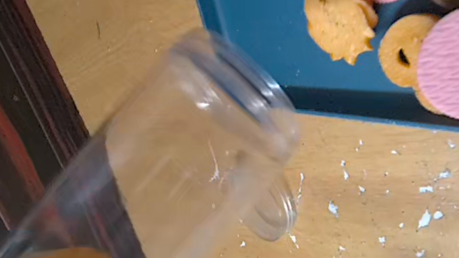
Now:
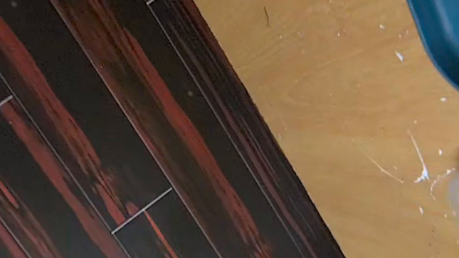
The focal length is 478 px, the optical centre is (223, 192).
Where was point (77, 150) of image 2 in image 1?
out of view
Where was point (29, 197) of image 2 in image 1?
out of view
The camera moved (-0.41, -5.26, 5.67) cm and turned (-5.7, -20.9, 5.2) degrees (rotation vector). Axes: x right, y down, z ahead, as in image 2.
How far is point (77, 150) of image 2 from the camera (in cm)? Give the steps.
In image 1: out of view, so can't triangulate
Depth ≈ 69.6 cm
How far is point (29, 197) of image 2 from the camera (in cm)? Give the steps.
In image 1: out of view, so can't triangulate
Depth ≈ 69.0 cm
